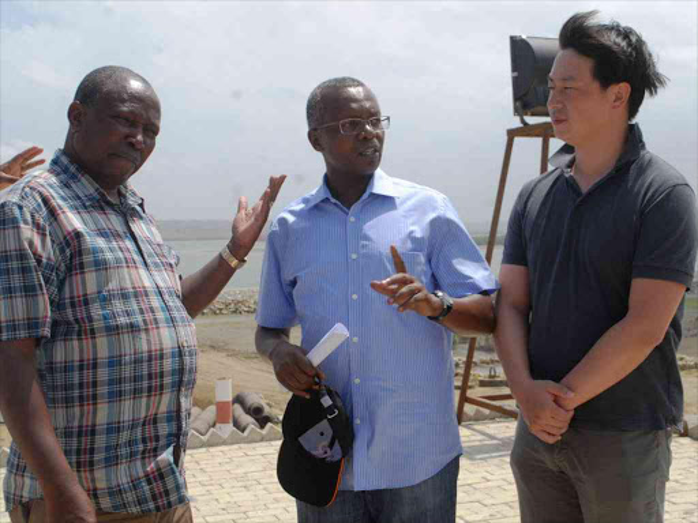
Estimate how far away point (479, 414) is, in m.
8.867
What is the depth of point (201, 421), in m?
8.844
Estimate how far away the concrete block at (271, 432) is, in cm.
821.9
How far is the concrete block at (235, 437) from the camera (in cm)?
805.5
